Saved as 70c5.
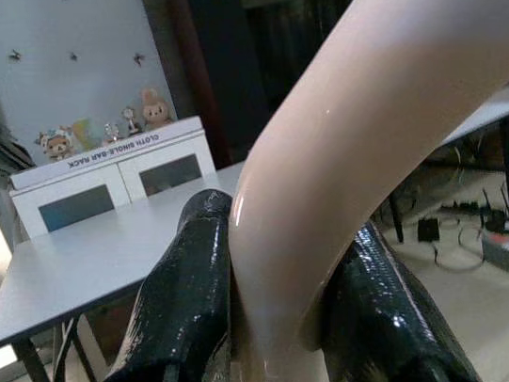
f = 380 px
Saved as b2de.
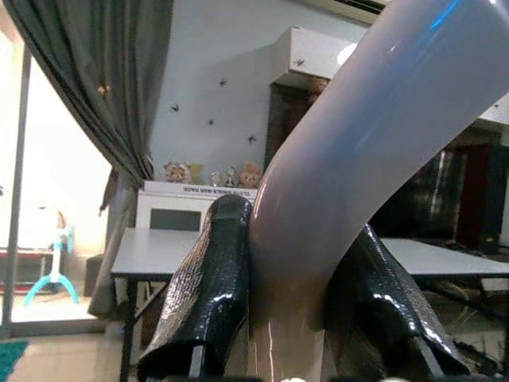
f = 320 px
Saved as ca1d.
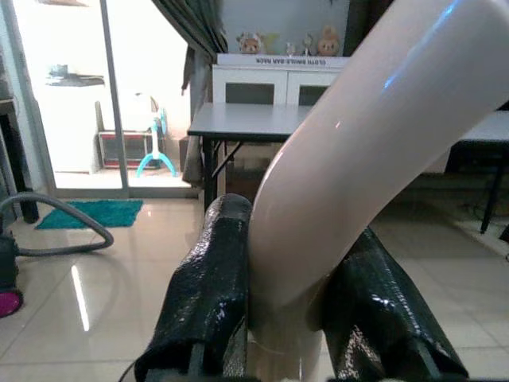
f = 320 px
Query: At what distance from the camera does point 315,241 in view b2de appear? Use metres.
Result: 0.06 meters.
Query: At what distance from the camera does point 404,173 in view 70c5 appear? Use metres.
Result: 0.06 meters.
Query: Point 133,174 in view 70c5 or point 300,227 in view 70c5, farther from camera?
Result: Point 133,174 in view 70c5.
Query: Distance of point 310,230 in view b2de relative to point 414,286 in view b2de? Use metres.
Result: 0.02 meters.
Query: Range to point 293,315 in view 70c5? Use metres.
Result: 0.07 meters.
